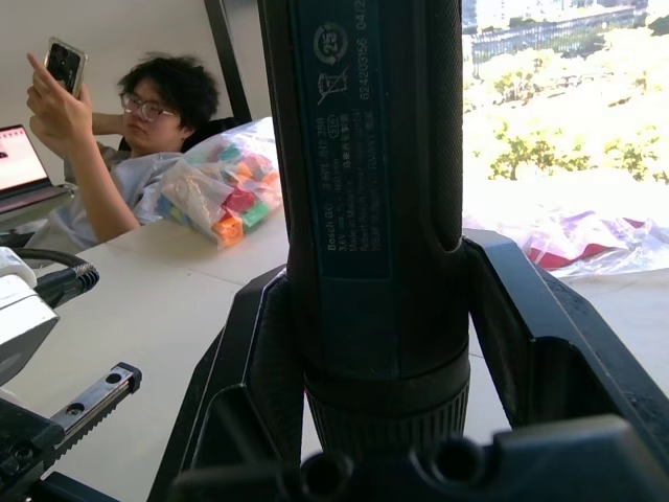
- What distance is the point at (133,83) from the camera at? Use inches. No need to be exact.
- Approx. 35 inches
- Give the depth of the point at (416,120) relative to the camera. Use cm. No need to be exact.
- Approx. 6 centimetres
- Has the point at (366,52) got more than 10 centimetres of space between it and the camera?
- Nope
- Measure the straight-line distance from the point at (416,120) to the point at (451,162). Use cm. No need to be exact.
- Approx. 1 centimetre
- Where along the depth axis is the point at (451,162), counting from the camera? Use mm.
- Approx. 68 millimetres
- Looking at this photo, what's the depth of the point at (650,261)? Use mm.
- Approx. 324 millimetres
